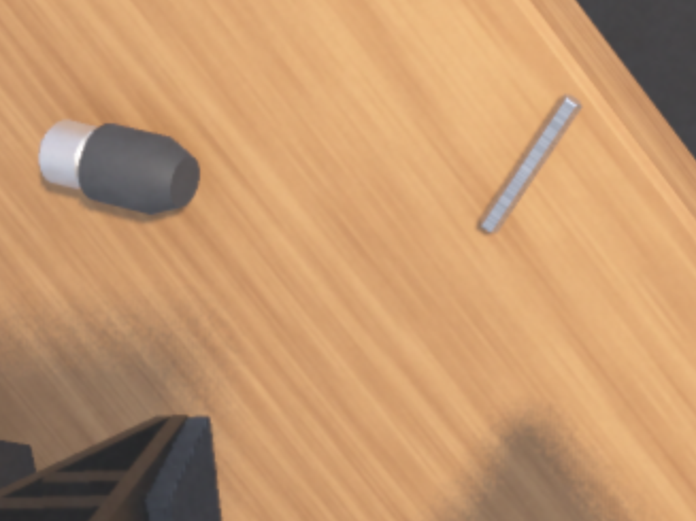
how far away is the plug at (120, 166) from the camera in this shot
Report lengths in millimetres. Approx. 241 mm
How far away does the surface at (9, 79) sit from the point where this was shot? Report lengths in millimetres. Approx. 269 mm
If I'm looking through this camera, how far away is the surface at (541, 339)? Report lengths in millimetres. Approx. 232 mm
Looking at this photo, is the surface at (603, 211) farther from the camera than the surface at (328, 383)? No
